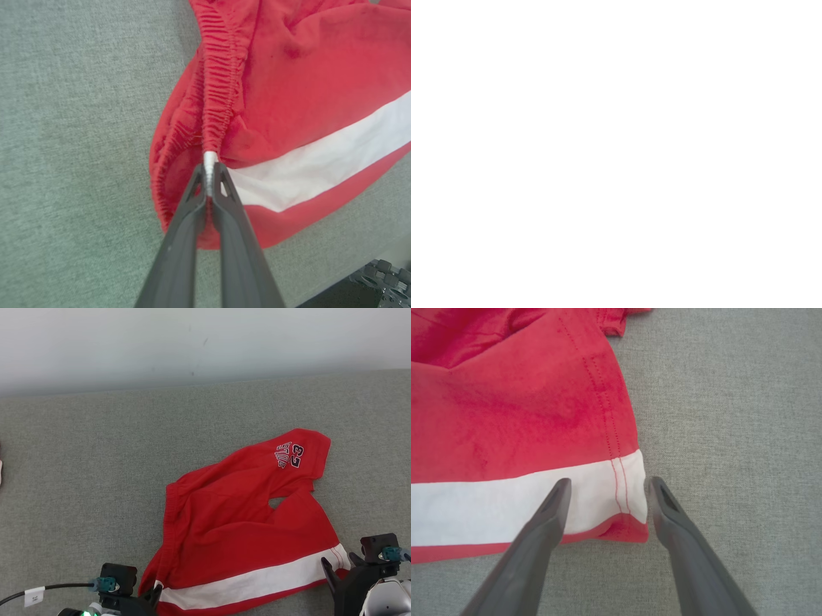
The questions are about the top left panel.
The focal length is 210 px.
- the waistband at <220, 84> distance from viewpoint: 12 cm
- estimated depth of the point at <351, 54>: 17 cm
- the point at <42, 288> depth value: 10 cm
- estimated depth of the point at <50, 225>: 10 cm
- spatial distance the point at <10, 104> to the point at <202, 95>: 10 cm
